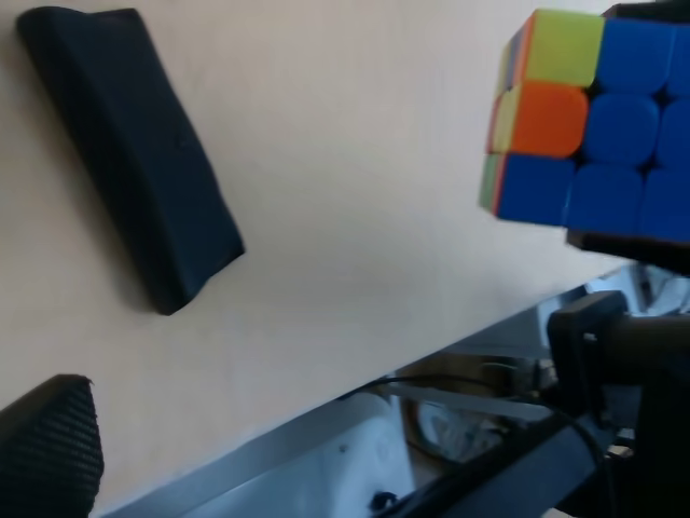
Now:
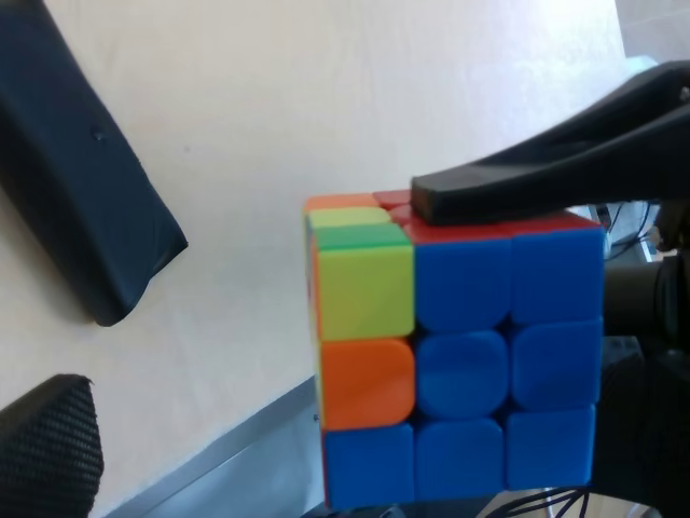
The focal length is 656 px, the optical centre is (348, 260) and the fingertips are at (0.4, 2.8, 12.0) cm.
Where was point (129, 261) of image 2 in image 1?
[195, 256]
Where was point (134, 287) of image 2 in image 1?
[195, 280]
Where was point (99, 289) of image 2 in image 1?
[165, 278]
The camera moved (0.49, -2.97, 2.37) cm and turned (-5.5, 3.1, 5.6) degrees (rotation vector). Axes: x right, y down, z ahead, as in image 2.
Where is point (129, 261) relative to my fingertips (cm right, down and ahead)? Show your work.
In image 1: (195, 256)
Lens distortion: small
Without the rotation = (195, 256) rotated by (5.5, -3.1, -5.6) degrees = (154, 209)
Parallax in y = 209 − 261 = -52 px
Pixels from centre = 209 − 260 = -51 px
Depth = (focal length × move down − pixels from centre × move ahead) / parallax = (656 × (-2.97) − (-51) × 2.37) / (-52) = (-1948.32 − (-120.87)) / (-52) = -1827.45 / (-52) = 35.1 cm
Right of the camera ≈ -11.6 cm
Down from the camera ≈ 0.1 cm
From the fingertips = (right, down, depth) − fingertips = (-11.6, 0.1, 35.1) − (0.4, 2.8, 12.0) = (-12.0, -2.7, 23.1) cm
Between the fingers? no
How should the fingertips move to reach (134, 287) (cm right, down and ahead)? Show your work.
In image 1: (195, 280)
Lens distortion: small
Without the rotation = (195, 280) rotated by (5.5, -3.1, -5.6) degrees = (157, 234)
Parallax in y = 234 − 287 = -53 px
Pixels from centre = 234 − 260 = -26 px
Depth = (focal length × move down − pixels from centre × move ahead) / parallax = (656 × (-2.97) − (-26) × 2.37) / (-53) = (-1948.32 − (-61.62)) / (-53) = -1886.7 / (-53) = 35.6 cm
Right of the camera = (x − centre x) × depth / focal length = (134 − 348) × 35.6 / 656 = -11.6 cm
Down from the camera = (y − centre y) × depth / focal length = (287 − 260) × 35.6 / 656 = 1.5 cm
From the fingertips = (right, down, depth) − fingertips = (-11.6, 1.5, 35.6) − (0.4, 2.8, 12.0) = (-12.0, -1.3, 23.6) cm
Between the fingers? no
